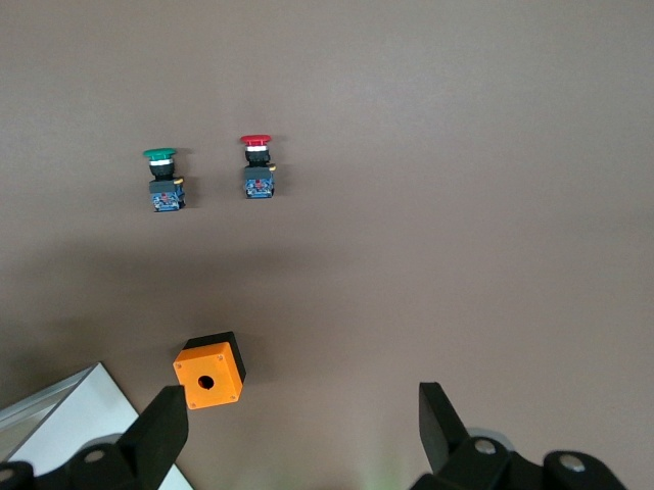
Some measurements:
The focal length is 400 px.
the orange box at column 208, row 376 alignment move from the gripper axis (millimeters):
left: 150 and down: 160
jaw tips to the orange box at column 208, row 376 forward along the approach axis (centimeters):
36
